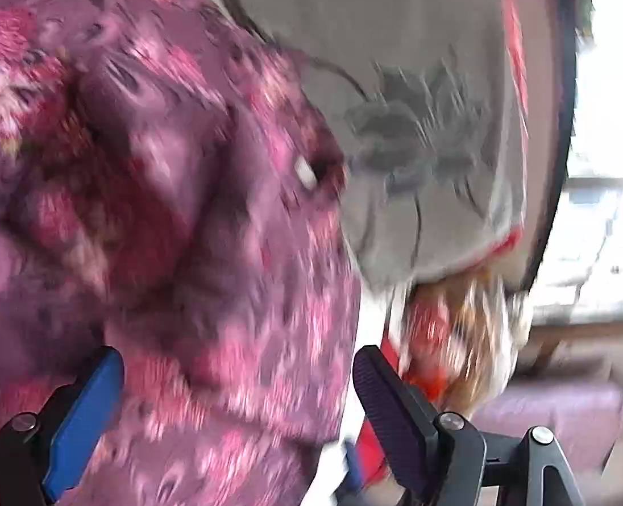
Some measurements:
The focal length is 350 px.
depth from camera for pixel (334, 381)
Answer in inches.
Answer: 12.4 in
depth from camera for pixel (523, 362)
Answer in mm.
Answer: 1608 mm
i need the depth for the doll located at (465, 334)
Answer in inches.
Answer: 36.8 in
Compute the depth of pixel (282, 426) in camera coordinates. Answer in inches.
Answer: 9.1 in
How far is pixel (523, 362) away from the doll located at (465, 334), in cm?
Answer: 106.6 cm
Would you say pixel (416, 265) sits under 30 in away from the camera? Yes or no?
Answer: Yes
